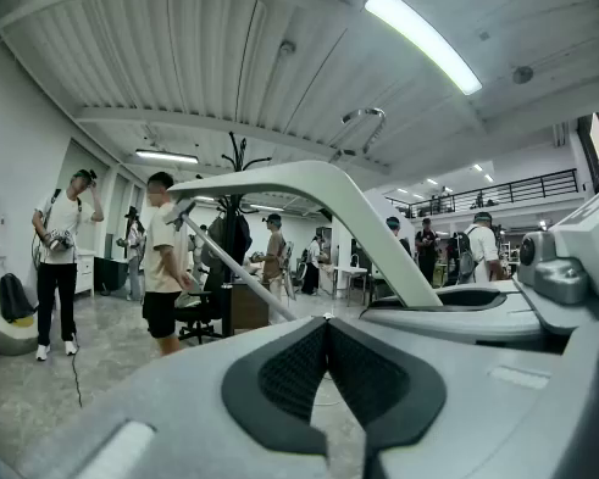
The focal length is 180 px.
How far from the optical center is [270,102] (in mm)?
2001

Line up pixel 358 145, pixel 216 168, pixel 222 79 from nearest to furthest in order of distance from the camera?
1. pixel 222 79
2. pixel 358 145
3. pixel 216 168

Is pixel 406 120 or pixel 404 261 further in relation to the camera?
pixel 406 120

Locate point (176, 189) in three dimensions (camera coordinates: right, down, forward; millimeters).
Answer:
(-185, -71, 247)

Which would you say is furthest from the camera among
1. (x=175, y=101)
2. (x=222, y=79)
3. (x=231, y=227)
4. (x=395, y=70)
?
(x=175, y=101)

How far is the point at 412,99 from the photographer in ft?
5.00

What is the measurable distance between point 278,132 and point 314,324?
307.8cm

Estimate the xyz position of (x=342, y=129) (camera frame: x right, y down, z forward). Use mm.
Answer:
(606, -1641, 2420)

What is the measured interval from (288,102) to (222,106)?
91.1 centimetres

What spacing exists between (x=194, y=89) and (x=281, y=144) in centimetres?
142.6

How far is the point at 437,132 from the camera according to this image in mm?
1928

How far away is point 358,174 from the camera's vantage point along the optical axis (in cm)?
362.3

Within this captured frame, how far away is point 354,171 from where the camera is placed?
3489mm

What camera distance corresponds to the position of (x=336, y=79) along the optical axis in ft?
4.99

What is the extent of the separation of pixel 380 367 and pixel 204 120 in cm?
315.8

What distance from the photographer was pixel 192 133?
8.759ft

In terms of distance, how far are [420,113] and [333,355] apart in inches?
107.57

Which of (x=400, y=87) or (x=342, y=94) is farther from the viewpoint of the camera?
(x=342, y=94)

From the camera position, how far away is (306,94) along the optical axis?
70.93 inches

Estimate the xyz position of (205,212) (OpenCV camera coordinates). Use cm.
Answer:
(-242.4, -66.3, 452.6)

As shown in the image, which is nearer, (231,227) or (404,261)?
(404,261)

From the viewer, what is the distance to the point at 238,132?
2.43 m

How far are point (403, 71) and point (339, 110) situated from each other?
37.00 inches
